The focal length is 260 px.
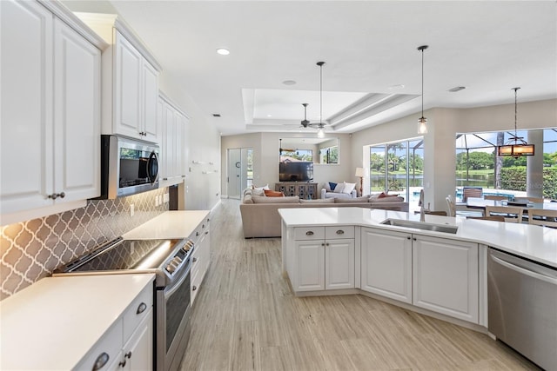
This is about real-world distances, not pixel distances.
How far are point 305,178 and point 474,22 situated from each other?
7754 mm

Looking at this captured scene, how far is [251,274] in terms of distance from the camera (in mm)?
3586

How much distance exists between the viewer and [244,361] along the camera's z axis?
199cm

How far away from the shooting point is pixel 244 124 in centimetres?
856

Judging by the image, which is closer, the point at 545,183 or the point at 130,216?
the point at 130,216

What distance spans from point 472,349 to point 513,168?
18.3 feet

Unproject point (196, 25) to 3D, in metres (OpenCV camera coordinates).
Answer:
(-0.82, -1.60, 2.55)

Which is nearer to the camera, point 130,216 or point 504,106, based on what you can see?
point 130,216

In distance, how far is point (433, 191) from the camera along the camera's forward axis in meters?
5.98

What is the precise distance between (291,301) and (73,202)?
7.50 ft

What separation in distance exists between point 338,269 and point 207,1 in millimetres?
2949

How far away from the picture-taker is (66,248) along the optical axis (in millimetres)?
1636

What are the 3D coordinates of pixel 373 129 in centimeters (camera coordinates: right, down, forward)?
(320, -190, 861)

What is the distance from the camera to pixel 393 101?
5941 mm

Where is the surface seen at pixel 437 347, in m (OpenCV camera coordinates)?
(1.32, 1.36, 2.13)

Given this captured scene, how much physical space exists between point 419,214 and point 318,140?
855 centimetres

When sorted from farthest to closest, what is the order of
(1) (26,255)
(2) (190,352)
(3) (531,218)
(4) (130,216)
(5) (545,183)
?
1. (5) (545,183)
2. (3) (531,218)
3. (4) (130,216)
4. (2) (190,352)
5. (1) (26,255)

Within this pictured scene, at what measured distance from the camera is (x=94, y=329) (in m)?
1.01

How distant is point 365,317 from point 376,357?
55 centimetres

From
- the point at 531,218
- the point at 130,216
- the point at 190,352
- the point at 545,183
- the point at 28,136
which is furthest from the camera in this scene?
the point at 545,183

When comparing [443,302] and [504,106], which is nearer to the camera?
[443,302]

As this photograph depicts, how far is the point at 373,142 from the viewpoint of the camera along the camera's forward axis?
8648 millimetres

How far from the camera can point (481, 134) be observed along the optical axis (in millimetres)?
6082
